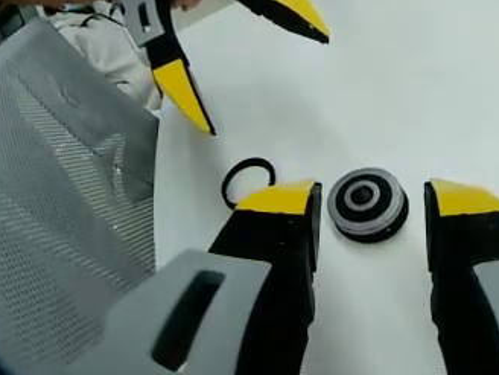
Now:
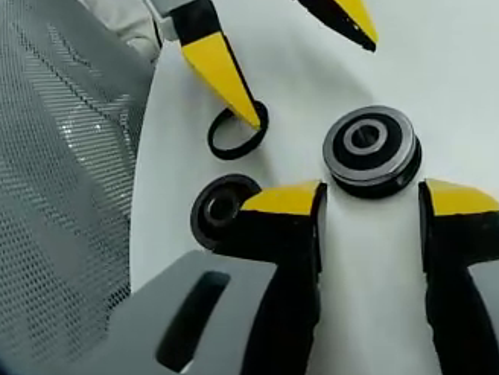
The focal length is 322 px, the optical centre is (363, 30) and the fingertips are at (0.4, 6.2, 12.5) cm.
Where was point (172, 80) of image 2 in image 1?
[173, 127]
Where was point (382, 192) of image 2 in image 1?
[379, 238]
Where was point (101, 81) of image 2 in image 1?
[107, 132]
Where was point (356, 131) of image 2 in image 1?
[354, 191]
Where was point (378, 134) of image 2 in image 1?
[372, 193]
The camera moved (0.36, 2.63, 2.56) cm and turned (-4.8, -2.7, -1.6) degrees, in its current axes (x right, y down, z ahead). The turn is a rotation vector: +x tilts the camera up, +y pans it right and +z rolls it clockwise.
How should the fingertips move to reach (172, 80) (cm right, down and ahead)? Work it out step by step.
Same point in image 1: (173, 127)
Lens distortion: too large to triangulate
Depth ~ 25.6 cm
Right of the camera ~ -17.6 cm
Down from the camera ~ 4.5 cm
Offset = (right, down, depth) - fingertips = (-17.6, 4.5, 25.6) - (0.4, 6.2, 12.5) = (-18.0, -1.7, 13.1) cm
Between the fingers? no
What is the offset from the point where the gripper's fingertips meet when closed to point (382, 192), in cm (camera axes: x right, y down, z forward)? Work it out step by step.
Same point in image 1: (379, 238)
Lens distortion: too large to triangulate
Depth ~ 12.2 cm
Right of the camera ~ 0.8 cm
Down from the camera ~ 6.7 cm
Offset = (right, down, depth) - fingertips = (0.8, 6.7, 12.2) - (0.4, 6.2, 12.5) = (0.4, 0.5, -0.3) cm
Between the fingers? yes
